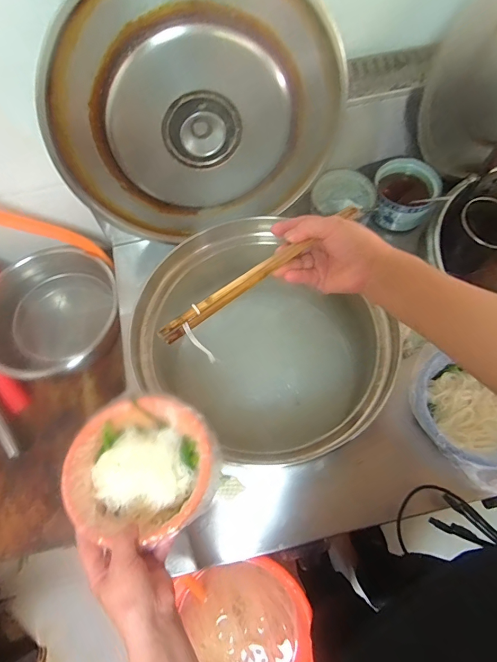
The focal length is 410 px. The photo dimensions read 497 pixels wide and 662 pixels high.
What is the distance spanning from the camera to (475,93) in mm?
737

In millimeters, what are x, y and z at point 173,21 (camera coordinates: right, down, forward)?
(-98, -404, 531)

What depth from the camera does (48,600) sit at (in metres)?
1.34

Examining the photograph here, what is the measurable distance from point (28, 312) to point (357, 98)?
0.75 meters

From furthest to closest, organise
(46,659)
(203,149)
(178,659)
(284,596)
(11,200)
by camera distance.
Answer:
(46,659)
(284,596)
(11,200)
(203,149)
(178,659)

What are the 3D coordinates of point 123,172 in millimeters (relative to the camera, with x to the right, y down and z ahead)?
(-207, -263, 674)

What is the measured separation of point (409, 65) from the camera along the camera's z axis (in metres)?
0.67

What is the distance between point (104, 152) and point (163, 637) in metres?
0.65

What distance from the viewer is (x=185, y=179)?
2.328 ft

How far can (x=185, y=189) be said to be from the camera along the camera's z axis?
0.72m

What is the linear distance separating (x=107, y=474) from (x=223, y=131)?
1.741 feet

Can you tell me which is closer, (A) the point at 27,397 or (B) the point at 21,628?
(A) the point at 27,397

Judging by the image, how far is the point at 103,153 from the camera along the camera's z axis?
0.64 meters

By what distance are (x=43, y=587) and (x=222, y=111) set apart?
4.994 feet

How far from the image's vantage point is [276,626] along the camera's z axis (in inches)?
44.15

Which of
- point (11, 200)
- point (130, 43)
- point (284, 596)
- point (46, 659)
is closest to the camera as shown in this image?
point (130, 43)

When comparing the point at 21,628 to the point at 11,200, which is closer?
the point at 11,200

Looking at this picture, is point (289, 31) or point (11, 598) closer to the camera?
point (289, 31)

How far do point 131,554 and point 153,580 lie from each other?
3.6 cm

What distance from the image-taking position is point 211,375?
0.88 meters

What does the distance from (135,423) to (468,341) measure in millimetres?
434

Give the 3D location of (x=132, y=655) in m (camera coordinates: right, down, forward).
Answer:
(-0.113, 0.317, 0.397)

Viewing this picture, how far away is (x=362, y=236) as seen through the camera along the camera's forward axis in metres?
0.43
